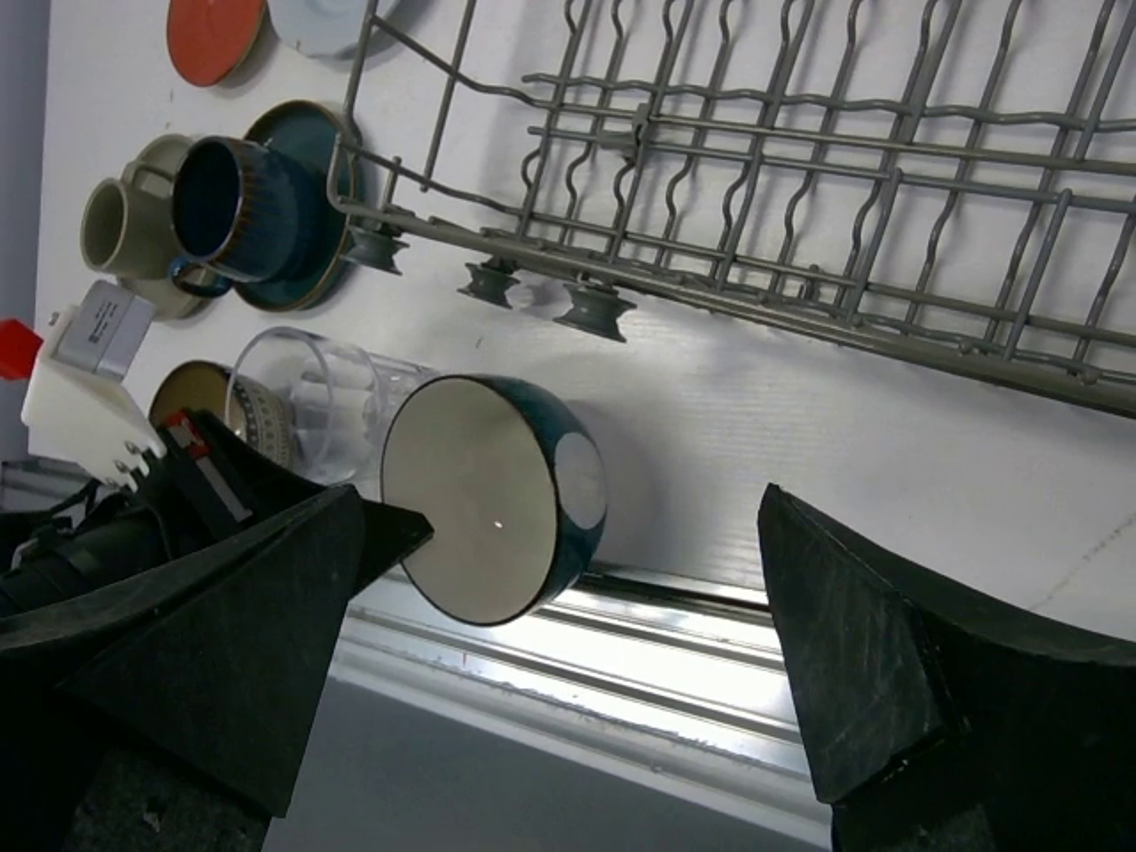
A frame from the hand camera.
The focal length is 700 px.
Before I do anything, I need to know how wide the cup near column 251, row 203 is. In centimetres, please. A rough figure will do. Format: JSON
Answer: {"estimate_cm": 9}
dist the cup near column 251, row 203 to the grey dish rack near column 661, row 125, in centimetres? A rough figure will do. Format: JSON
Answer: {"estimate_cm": 24}
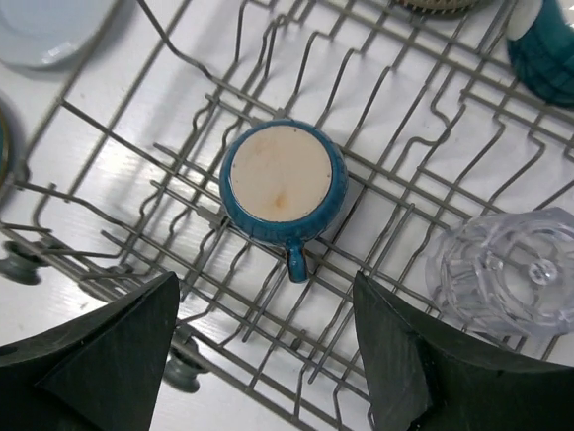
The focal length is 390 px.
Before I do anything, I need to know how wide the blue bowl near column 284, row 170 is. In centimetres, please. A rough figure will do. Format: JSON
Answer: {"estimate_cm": 8}
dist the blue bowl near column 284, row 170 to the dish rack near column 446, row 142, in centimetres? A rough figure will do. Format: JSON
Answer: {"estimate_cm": 15}
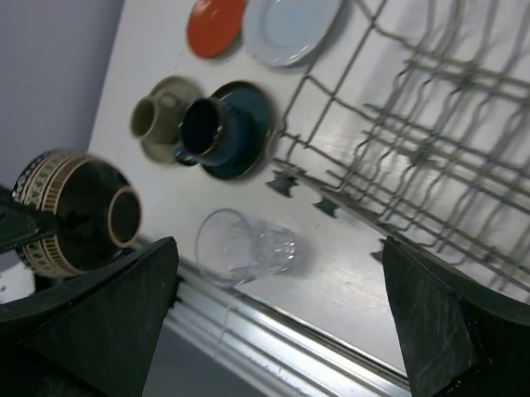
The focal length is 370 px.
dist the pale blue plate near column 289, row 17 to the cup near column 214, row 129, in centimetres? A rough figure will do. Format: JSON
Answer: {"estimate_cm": 18}
